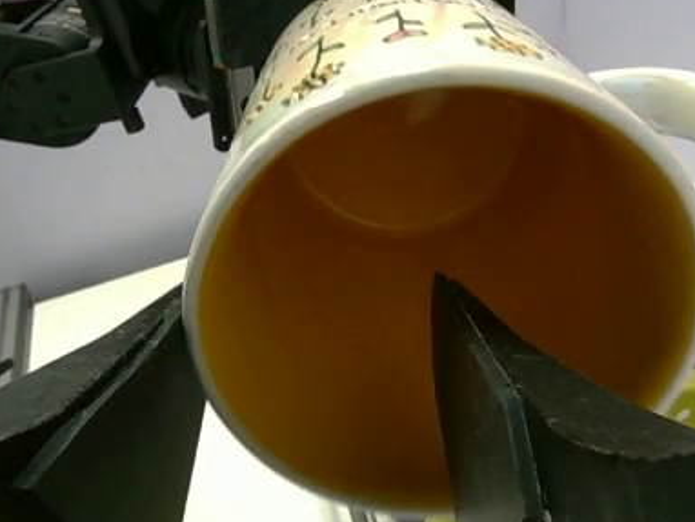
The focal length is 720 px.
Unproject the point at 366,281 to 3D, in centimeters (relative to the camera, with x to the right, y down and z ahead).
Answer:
(0.5, 0.5, 18.7)

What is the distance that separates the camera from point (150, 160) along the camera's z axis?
81.8 centimetres

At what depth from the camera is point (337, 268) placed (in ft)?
0.610

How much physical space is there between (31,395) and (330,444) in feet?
0.232

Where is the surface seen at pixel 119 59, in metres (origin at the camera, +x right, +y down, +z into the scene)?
(-0.107, -0.095, 0.328)

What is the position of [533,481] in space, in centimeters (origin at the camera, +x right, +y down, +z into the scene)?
(1.8, 2.1, 7.0)

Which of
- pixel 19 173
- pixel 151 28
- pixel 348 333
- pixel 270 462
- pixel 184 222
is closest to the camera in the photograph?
pixel 270 462

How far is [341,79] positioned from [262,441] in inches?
2.64

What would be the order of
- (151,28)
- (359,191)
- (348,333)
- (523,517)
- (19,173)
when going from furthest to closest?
(19,173) > (151,28) > (359,191) > (348,333) > (523,517)

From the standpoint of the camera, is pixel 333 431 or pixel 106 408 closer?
pixel 106 408

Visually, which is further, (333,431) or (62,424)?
(333,431)

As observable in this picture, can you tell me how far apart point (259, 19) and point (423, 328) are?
12.7 cm

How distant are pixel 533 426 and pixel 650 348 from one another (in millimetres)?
64

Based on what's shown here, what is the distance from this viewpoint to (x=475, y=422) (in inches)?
3.83

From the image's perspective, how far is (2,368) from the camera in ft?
2.311

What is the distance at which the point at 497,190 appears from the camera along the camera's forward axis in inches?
7.60

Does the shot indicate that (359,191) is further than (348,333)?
Yes

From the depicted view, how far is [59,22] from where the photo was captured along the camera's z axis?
32.8 centimetres

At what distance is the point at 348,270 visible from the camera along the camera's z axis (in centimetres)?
18.7

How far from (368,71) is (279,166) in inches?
3.08

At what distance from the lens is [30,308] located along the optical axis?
32.09 inches

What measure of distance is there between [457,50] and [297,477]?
0.082m

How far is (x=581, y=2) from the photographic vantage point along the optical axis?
0.840 metres
